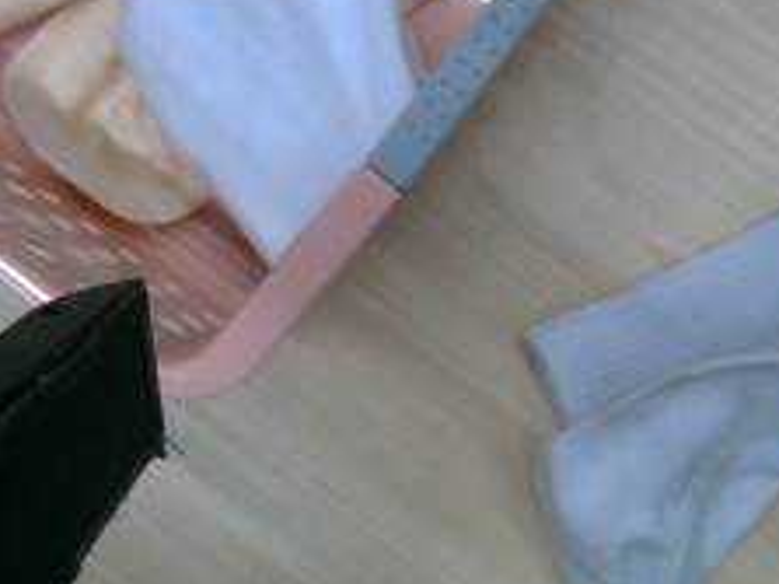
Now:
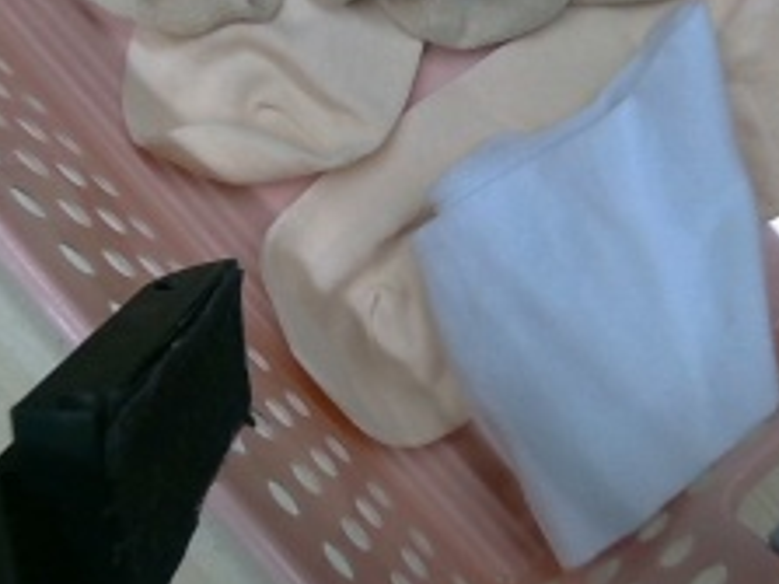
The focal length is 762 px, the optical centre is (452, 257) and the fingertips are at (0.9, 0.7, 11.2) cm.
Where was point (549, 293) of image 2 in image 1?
[219, 49]
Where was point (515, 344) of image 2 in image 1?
[201, 96]
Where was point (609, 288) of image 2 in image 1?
[274, 41]
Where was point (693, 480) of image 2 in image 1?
[354, 168]
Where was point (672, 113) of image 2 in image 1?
out of view
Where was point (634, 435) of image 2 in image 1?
[307, 147]
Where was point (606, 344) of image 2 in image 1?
[275, 83]
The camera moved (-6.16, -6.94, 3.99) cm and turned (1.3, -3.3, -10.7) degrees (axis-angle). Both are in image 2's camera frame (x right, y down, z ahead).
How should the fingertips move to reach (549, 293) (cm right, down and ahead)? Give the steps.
Same point in image 1: (219, 49)
Lens distortion: small
With the camera's turn undone = (219, 49) rotated by (-1.3, 3.3, 10.7) degrees = (307, 35)
Parallax in y = 35 - 293 = -258 px
Pixels from centre = 35 - 257 = -222 px
Depth = (focal length * move down - pixels from centre * move ahead) / parallax = (762 * (-6.94) - (-222) * 3.99) / (-258) = (-5288.28 - (-885.78)) / (-258) = -4402.5 / (-258) = 17.1 cm
Right of the camera = (x - centre x) * depth / focal length = (549 - 452) * 17.1 / 762 = 2.2 cm
Down from the camera = (y - centre y) * depth / focal length = (293 - 257) * 17.1 / 762 = 0.8 cm
From the fingertips = (right, down, depth) - fingertips = (2.2, 0.8, 17.1) - (0.9, 0.7, 11.2) = (1.3, 0.1, 5.9) cm
Would closing now pinch that exact spot? no
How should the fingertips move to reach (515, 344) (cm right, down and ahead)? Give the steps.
Same point in image 1: (201, 96)
Lens distortion: small
With the camera's turn undone = (201, 96) rotated by (-1.3, 3.3, 10.7) degrees = (281, 78)
Parallax in y = 78 - 344 = -266 px
Pixels from centre = 78 - 257 = -179 px
Depth = (focal length * move down - pixels from centre * move ahead) / parallax = (762 * (-6.94) - (-179) * 3.99) / (-266) = (-5288.28 - (-714.21)) / (-266) = -4574.07 / (-266) = 17.2 cm
Right of the camera = (x - centre x) * depth / focal length = (515 - 452) * 17.2 / 762 = 1.4 cm
Down from the camera = (y - centre y) * depth / focal length = (344 - 257) * 17.2 / 762 = 2.0 cm
From the fingertips = (right, down, depth) - fingertips = (1.4, 2.0, 17.2) - (0.9, 0.7, 11.2) = (0.5, 1.3, 6.0) cm
Would closing now pinch that exact spot? no
